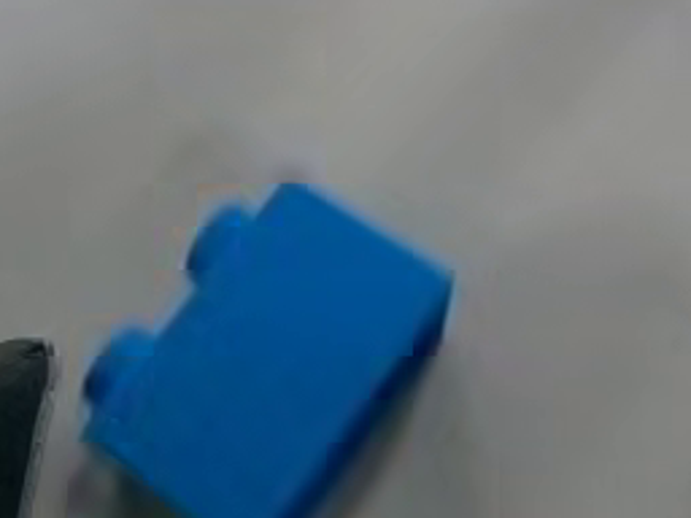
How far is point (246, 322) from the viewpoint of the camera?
9.5cm

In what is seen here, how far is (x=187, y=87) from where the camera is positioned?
125 millimetres

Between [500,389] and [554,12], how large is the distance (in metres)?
0.046

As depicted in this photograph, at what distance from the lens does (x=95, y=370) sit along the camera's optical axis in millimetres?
97

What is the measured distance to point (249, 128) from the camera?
0.123 meters

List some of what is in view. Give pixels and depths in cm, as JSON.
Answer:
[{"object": "blue brick", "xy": [268, 368], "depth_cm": 9.3}]

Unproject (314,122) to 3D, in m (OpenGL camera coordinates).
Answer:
(-0.004, 0.015, -0.122)

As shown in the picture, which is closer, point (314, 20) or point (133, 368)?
point (133, 368)

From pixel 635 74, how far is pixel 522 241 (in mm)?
24

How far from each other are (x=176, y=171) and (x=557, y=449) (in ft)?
0.169

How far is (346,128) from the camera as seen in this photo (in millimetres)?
122

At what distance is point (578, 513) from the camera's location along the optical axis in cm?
10.3

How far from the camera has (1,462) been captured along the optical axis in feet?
0.287

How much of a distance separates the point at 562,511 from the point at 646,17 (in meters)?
0.058

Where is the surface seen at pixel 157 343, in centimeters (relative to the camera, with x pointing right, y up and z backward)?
(-1.7, -0.8, -9.5)

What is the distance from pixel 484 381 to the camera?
0.358 feet
